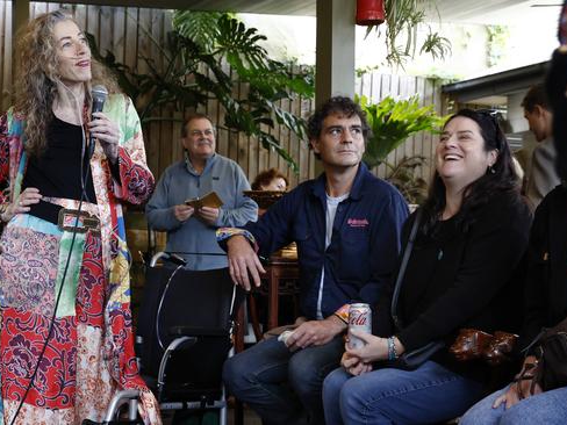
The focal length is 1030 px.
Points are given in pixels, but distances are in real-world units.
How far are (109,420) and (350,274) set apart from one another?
104cm

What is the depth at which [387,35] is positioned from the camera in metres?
6.14

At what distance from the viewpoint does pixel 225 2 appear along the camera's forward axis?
865 centimetres

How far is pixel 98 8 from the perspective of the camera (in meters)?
9.40

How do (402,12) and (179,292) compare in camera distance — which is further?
(402,12)

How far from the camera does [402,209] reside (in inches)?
149

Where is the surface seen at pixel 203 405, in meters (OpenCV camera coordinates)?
(-0.30, 0.73, 3.86)

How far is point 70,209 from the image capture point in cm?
320

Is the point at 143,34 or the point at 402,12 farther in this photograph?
the point at 143,34

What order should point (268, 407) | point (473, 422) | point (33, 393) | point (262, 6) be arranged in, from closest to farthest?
point (473, 422) < point (33, 393) < point (268, 407) < point (262, 6)

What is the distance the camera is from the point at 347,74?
6.44m

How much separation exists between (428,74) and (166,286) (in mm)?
7590

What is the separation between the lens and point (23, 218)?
317 centimetres

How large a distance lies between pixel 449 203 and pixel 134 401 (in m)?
1.19

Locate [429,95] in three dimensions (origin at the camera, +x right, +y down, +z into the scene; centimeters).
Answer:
(156, -125, 1106)

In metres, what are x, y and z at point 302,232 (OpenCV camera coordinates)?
(0.07, 0.08, 3.87)

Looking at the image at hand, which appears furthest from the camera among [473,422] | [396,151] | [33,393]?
[396,151]

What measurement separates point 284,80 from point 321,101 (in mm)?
3049

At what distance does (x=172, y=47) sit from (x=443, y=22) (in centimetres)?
266

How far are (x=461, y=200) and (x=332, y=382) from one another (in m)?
0.69

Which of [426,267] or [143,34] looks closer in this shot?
[426,267]

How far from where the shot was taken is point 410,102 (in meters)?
10.6

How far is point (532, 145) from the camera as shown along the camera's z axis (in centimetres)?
613
